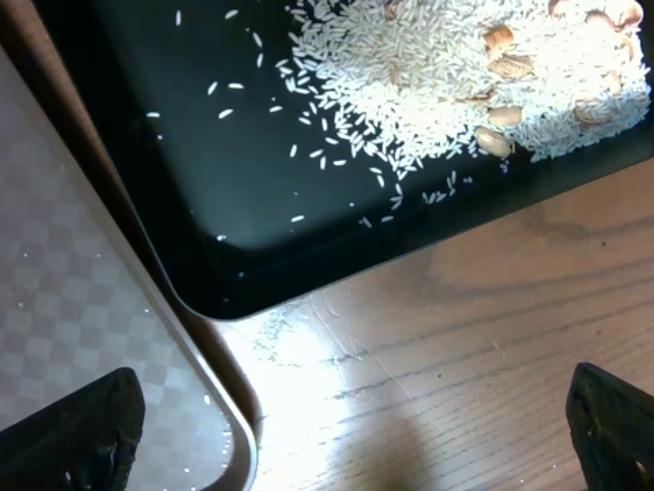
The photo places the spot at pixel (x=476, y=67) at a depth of 218 millimetres.
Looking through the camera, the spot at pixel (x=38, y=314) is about 241 millimetres away.
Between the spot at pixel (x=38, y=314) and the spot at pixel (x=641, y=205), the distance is 339 millimetres.
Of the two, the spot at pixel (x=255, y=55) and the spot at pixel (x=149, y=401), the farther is the spot at pixel (x=149, y=401).
